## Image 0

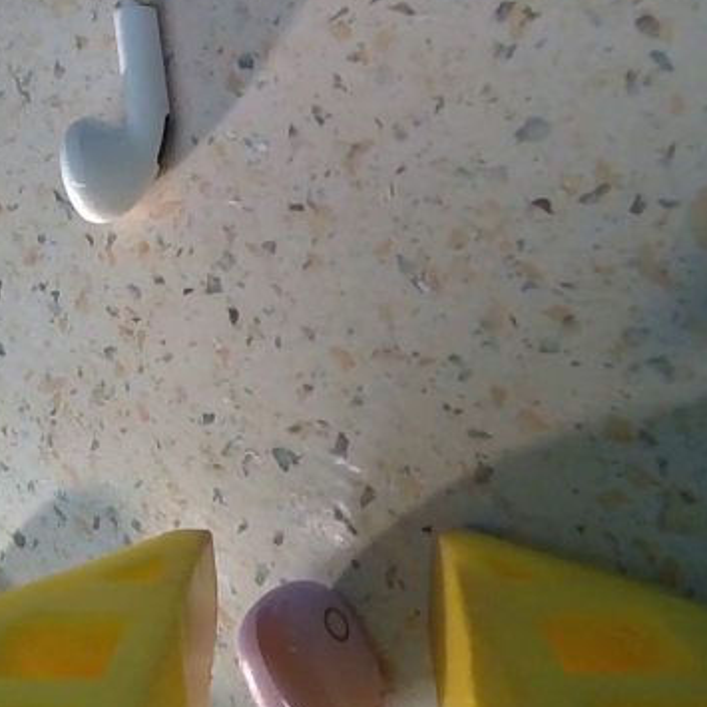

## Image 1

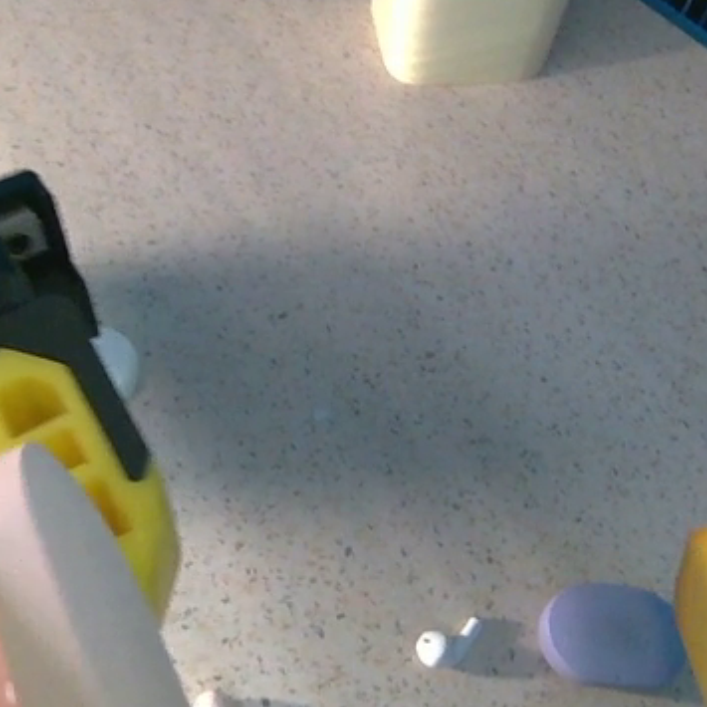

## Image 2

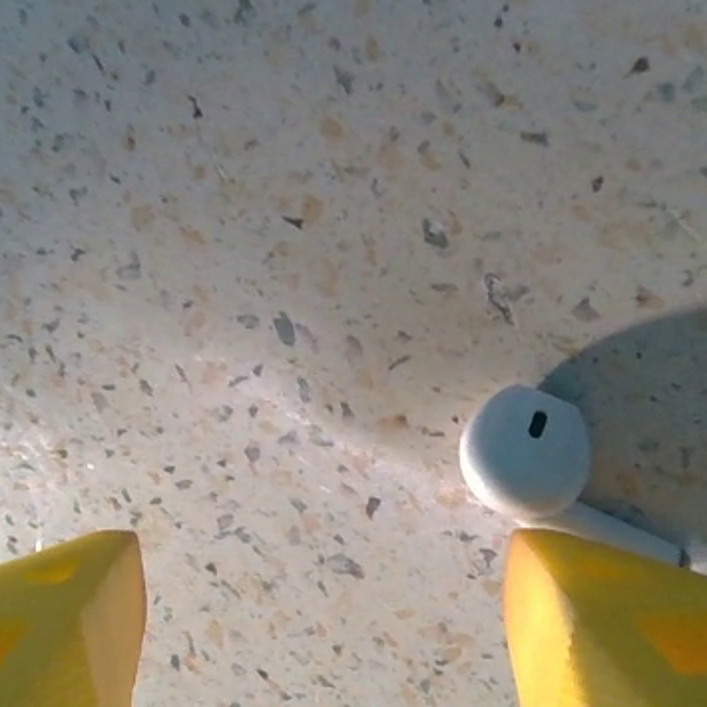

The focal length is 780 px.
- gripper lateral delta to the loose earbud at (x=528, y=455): 0.026 m right.
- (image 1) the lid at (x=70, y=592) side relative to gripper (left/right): Left.
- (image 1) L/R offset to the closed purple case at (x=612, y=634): 0.125 m right.
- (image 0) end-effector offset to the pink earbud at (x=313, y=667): 0.001 m left, 0.011 m down and 0.005 m back.
